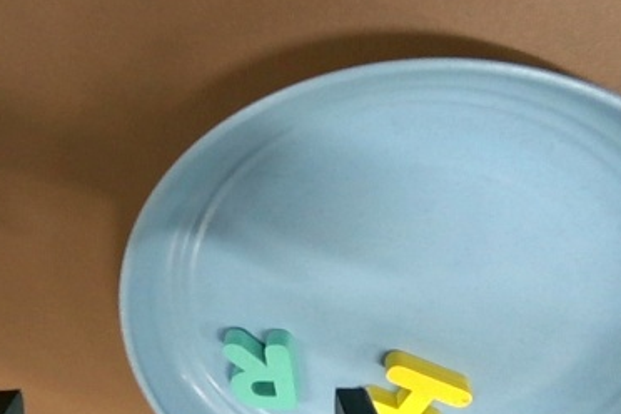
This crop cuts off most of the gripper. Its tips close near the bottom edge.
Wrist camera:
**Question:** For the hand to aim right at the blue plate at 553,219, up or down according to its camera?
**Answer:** up

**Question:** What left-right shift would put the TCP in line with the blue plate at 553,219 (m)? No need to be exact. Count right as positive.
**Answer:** 0.11

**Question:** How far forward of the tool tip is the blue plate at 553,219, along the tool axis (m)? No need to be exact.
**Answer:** 0.03

